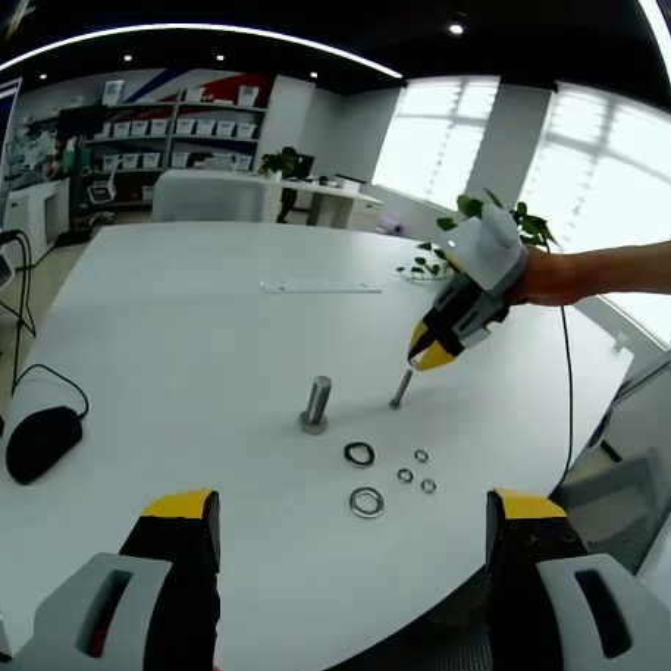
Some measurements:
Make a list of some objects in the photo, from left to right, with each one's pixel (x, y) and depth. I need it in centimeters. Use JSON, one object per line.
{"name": "white office chair", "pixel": [175, 198], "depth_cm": 88.0}
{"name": "metal bolt", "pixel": [313, 420], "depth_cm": 34.1}
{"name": "white desk", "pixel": [331, 207], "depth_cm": 296.5}
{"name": "green potted plant", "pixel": [535, 231], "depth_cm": 80.1}

